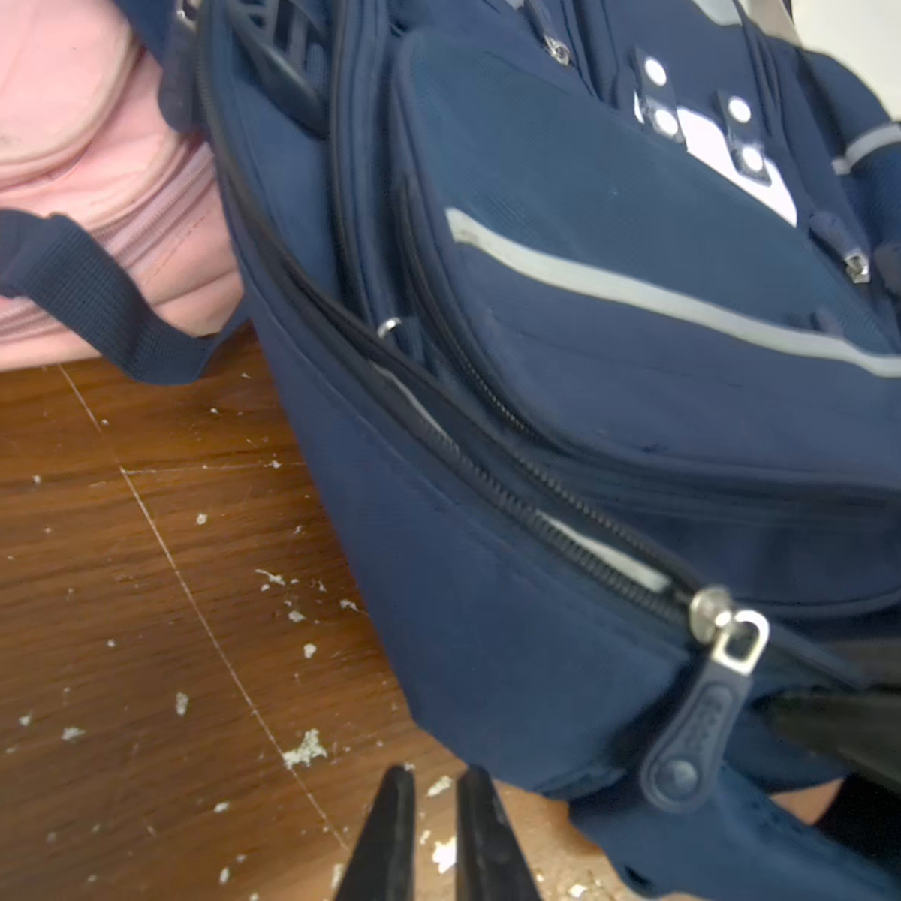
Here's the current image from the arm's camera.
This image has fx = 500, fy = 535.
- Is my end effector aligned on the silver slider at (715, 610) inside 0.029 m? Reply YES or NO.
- NO
